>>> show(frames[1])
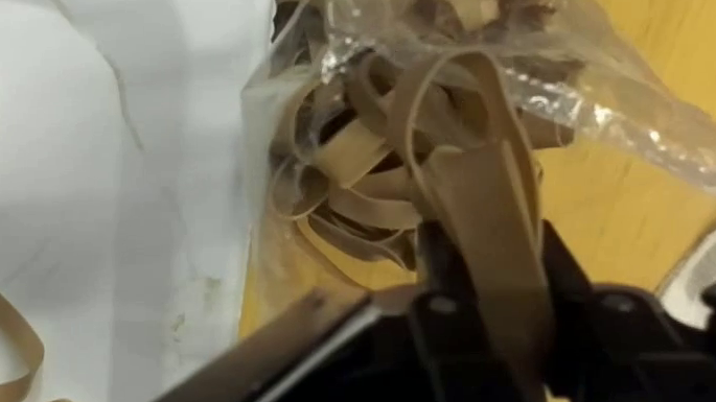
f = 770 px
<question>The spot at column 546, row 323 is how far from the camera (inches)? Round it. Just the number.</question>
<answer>5</answer>
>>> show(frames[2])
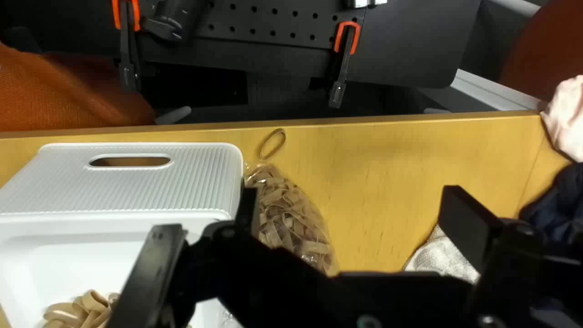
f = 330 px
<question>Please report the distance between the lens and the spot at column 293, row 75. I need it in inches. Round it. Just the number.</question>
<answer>18</answer>
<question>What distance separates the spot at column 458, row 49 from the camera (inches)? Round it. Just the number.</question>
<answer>18</answer>
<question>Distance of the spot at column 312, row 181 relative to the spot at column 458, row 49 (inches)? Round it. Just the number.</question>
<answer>11</answer>
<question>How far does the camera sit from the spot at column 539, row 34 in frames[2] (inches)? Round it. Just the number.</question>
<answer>32</answer>
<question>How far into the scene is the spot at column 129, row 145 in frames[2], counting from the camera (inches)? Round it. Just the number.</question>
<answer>19</answer>
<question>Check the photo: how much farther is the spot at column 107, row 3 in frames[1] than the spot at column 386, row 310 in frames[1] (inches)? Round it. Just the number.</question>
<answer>4</answer>
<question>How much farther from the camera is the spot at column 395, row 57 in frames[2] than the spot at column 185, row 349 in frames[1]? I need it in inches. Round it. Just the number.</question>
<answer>7</answer>
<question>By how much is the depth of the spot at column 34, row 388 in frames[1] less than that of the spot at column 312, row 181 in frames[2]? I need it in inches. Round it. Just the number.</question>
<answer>11</answer>
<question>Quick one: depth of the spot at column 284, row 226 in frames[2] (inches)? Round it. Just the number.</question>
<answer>16</answer>
